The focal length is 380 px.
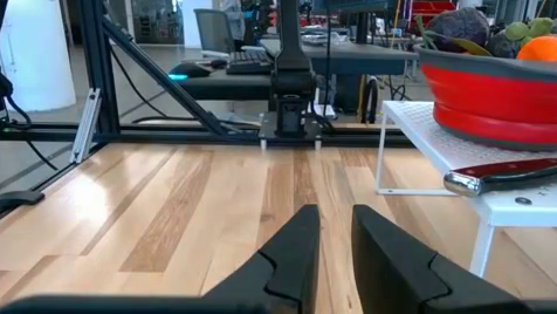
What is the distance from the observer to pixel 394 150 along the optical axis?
74.5cm

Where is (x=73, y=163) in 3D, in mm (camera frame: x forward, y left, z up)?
(668, 350, -11)

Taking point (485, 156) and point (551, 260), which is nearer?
point (485, 156)

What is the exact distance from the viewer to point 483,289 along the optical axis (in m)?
0.060

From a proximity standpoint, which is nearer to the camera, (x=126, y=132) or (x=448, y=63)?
(x=448, y=63)

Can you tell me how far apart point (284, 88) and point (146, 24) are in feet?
13.552

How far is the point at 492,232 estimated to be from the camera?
0.235 m

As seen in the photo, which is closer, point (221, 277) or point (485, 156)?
point (485, 156)

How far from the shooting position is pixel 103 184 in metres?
0.587

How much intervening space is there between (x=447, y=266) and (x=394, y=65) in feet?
3.887

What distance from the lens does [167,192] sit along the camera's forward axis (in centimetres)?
56.3

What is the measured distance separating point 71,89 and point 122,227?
4.563 m

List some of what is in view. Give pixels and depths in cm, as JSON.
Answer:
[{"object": "bowl", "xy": [528, 90], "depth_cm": 27.9}]

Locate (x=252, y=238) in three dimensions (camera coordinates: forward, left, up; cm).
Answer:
(45.1, 3.0, -9.6)

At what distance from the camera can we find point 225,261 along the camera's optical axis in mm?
406

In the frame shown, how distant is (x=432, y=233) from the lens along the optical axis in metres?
0.459

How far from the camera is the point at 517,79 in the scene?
0.277 m

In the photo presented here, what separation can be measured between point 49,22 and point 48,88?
67.6 cm
